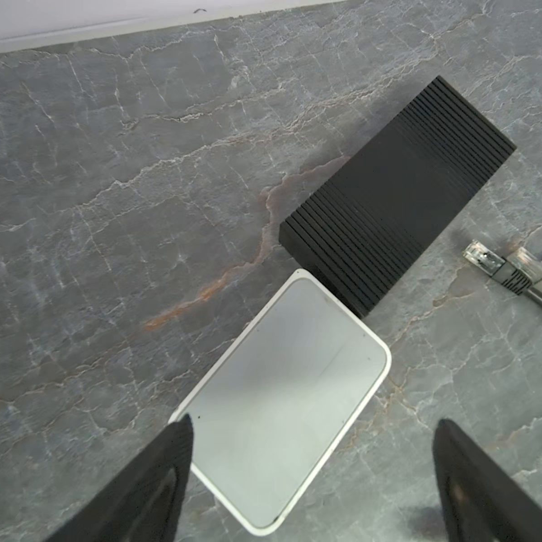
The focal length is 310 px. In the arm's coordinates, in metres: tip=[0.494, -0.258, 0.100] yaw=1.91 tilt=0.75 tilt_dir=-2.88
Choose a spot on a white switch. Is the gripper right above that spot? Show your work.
White switch: at (279, 375)
Going straight down, the gripper lands at: (294, 412)
Error right in the picture ≈ -0.008 m
Error up in the picture ≈ 0.017 m
Picture right, in the arm's axes = (cos(yaw), sin(yaw)) = (cos(1.91), sin(1.91)) = (-0.333, 0.943)
Picture up, in the arm's axes = (-sin(yaw), cos(yaw)) = (-0.943, -0.333)
Move = error right · picture right + error up · picture up = -0.008 · (-0.333, 0.943) + 0.017 · (-0.943, -0.333) = (-0.013, -0.013) m
Target = tip + move = (0.494, -0.258) + (-0.013, -0.013) = (0.481, -0.271) m
Distance to move = √((-0.013)² + (-0.013)²) = 0.018 m
Lined up (within 0.02 m)? 0.018 < 0.02, so yes
